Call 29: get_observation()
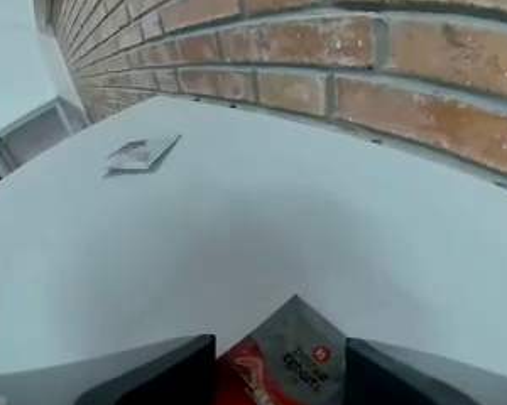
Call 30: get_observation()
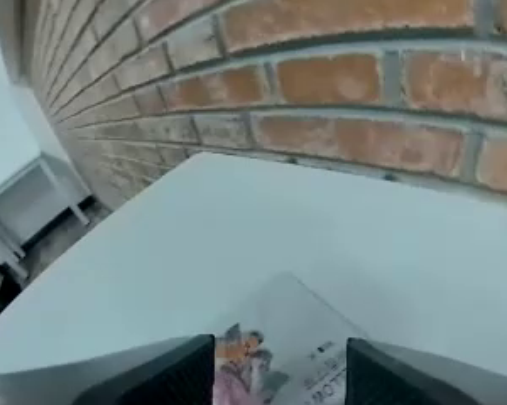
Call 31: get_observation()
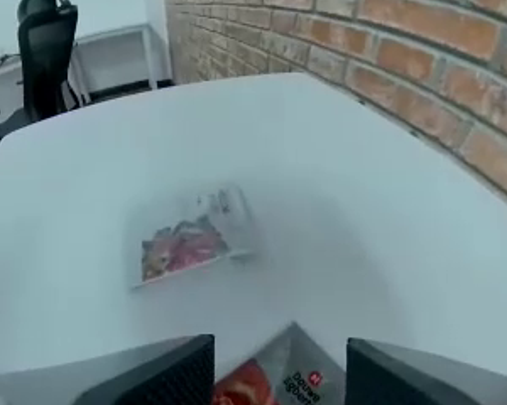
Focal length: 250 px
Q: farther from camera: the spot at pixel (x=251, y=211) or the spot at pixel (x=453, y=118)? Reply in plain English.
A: Comparing the spot at pixel (x=251, y=211) with the spot at pixel (x=453, y=118), the object at greater depth is the spot at pixel (x=453, y=118).
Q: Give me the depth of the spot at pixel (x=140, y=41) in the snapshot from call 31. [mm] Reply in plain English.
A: Relative to the camera, the spot at pixel (x=140, y=41) in the snapshot from call 31 sits at a depth of 2249 mm.
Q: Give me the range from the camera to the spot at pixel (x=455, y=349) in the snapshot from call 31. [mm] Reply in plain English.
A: From where the picture was taken, the spot at pixel (x=455, y=349) in the snapshot from call 31 is about 112 mm away.
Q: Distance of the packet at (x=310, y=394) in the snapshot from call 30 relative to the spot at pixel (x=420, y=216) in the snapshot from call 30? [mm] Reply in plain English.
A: The direct distance between the spot at pixel (x=420, y=216) in the snapshot from call 30 and the packet at (x=310, y=394) in the snapshot from call 30 works out to 145 mm.
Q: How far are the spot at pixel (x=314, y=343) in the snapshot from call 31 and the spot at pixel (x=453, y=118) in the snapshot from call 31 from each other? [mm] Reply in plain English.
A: The distance from the spot at pixel (x=314, y=343) in the snapshot from call 31 to the spot at pixel (x=453, y=118) in the snapshot from call 31 is 304 mm.
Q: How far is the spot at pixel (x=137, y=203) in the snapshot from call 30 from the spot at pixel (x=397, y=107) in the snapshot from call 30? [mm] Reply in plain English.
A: As the crow flies, the spot at pixel (x=137, y=203) in the snapshot from call 30 to the spot at pixel (x=397, y=107) in the snapshot from call 30 is 310 mm.
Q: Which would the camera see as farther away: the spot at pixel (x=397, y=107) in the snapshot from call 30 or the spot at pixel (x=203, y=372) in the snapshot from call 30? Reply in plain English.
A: Of the spot at pixel (x=397, y=107) in the snapshot from call 30 and the spot at pixel (x=203, y=372) in the snapshot from call 30, the more distant from the viewpoint is the spot at pixel (x=397, y=107) in the snapshot from call 30.
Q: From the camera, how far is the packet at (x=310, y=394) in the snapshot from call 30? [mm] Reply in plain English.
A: The packet at (x=310, y=394) in the snapshot from call 30 has a depth from the camera of 99 mm.
